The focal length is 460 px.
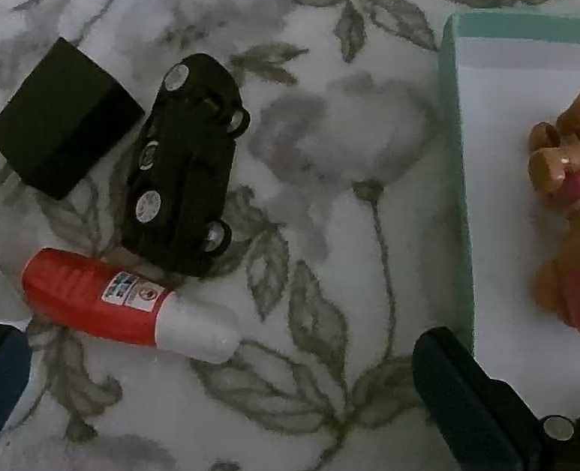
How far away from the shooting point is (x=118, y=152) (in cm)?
17.3

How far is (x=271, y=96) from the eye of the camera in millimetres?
171

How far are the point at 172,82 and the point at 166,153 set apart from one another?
0.025 meters

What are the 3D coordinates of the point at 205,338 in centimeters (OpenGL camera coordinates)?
(-2.5, -3.2, -13.7)

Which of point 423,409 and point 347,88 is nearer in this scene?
point 423,409

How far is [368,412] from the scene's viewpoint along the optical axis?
0.140 metres

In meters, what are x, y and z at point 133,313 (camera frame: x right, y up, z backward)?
(-0.047, -0.025, -0.136)

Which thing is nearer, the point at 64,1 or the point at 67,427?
the point at 67,427

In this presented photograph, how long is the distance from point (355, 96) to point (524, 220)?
0.077 meters

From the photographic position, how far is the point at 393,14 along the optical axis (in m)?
0.174

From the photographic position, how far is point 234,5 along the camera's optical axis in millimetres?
181

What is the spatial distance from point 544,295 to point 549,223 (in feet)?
0.095

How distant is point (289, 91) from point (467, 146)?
0.070 metres

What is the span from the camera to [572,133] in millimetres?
136

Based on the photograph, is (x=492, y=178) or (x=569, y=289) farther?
(x=492, y=178)

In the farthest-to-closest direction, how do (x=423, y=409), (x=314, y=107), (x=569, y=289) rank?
(x=314, y=107) → (x=423, y=409) → (x=569, y=289)

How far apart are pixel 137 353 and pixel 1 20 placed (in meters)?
0.190

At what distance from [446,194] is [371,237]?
1.21 inches

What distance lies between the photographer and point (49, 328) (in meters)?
0.158

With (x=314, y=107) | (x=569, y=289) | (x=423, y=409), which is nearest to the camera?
(x=569, y=289)

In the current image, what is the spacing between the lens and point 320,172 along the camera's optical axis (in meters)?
0.162

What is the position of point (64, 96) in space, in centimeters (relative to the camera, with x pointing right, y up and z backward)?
(-8.3, 5.1, -15.0)

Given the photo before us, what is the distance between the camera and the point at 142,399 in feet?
0.488
